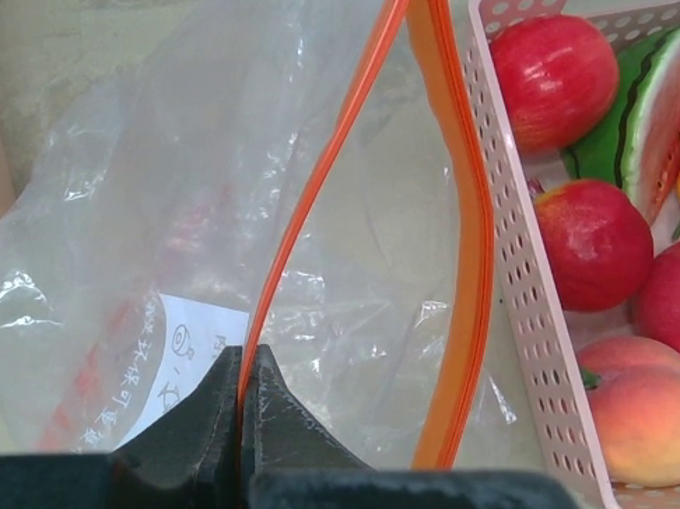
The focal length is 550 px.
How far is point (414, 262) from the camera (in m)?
0.353
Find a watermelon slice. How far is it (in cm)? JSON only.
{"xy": [631, 151], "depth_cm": 30.7}
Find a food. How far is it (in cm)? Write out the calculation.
Location: (554, 60)
Endpoints: (542, 17), (576, 140)
Size in the image = √((576 − 542)² + (140 − 17)²) = 128 px
True size ≈ 7.2 cm
Distance from the camera = focal length × true size / size in the image = 550 × 7.2 / 128 = 30.9 cm
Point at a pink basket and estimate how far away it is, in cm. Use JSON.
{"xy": [547, 333], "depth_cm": 27.1}
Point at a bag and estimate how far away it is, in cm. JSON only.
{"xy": [137, 245], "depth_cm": 36.7}
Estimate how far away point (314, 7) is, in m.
0.402
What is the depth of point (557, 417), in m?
0.275
